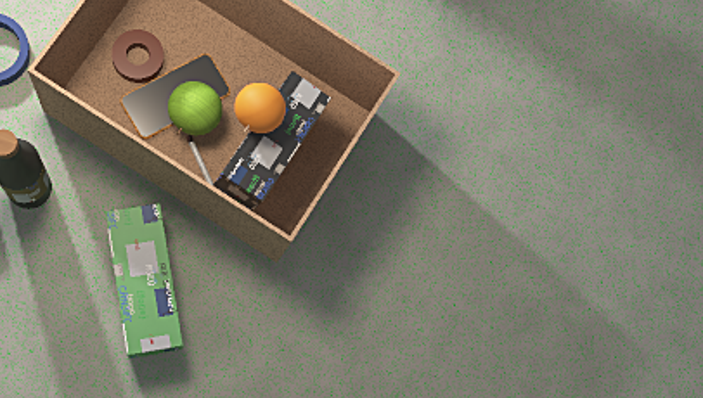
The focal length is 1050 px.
1. Determine the distance from the point at 122,147 to the point at 113,85. Give it in metres.
0.14 m.
2. What's the z-distance of the point at 134,11 from the camera? Give it in metres.
1.46 m.
3. How far is the point at 302,154 from where the picture was taken? Give it in metres.
1.46 m.
4. Report the depth value at the point at 122,147. Give it in metres.
1.33 m.
